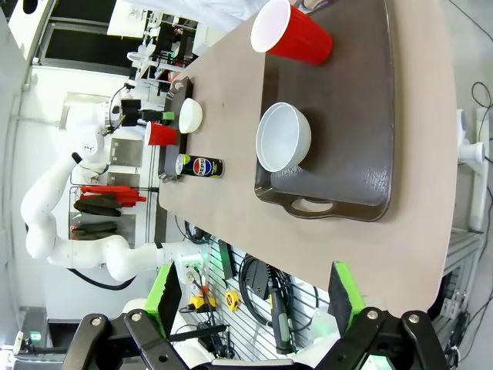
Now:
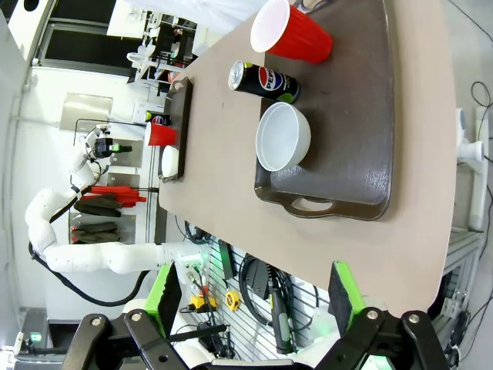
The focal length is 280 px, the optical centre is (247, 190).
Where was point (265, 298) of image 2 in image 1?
[265, 298]
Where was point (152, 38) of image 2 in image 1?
[152, 38]
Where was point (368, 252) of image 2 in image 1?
[368, 253]
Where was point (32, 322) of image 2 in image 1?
[32, 321]
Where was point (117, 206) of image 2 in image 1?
[117, 205]
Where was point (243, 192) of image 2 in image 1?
[244, 192]
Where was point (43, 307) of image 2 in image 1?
[43, 307]
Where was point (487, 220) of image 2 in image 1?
[487, 221]
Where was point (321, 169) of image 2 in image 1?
[321, 170]
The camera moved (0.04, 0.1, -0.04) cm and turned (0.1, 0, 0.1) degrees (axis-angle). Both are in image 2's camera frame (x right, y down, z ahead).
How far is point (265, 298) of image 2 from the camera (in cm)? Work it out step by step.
Same point in image 1: (265, 298)
Lens distortion: too large to triangulate
Estimated depth ≈ 75.7 cm
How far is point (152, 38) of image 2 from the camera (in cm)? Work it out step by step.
Same point in image 1: (152, 38)
Lens distortion: too large to triangulate
Estimated depth ≈ 261.8 cm
